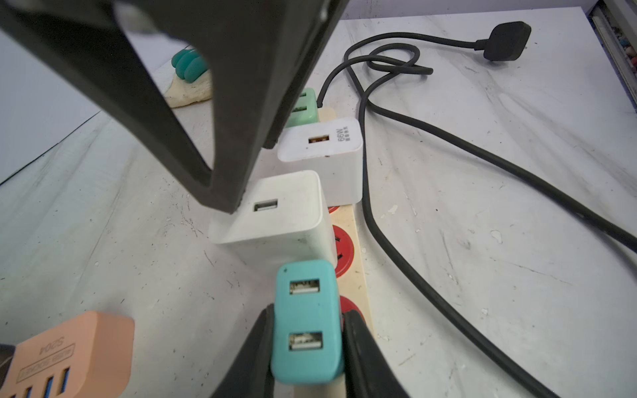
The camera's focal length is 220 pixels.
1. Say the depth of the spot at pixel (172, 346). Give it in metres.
Around 0.159 metres.
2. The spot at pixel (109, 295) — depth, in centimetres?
19.1 centimetres from the camera.
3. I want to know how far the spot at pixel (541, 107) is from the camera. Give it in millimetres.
About 223 millimetres from the camera.
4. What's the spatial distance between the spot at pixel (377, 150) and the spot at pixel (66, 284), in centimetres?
I get 31.7 centimetres.
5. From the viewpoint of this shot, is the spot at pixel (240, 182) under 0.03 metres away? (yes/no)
no
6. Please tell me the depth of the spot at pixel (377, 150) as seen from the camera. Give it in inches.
Its depth is about 9.1 inches.
